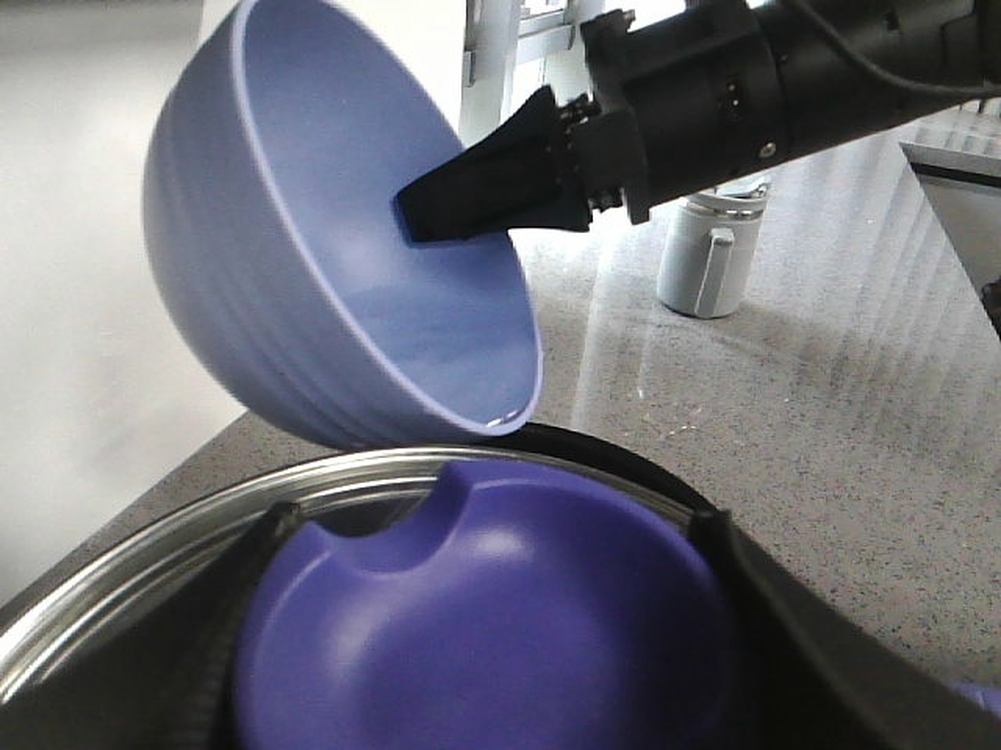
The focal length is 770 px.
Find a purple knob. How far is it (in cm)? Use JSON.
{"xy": [487, 627], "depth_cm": 9.1}
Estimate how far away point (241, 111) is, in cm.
17.9
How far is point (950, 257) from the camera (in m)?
1.012
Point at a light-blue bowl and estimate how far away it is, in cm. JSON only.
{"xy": [315, 266], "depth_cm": 18.0}
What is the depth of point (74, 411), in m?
0.398
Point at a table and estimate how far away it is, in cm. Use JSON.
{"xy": [814, 453], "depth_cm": 58.4}
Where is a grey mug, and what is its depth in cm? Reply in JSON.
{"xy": [712, 252], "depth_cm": 72.1}
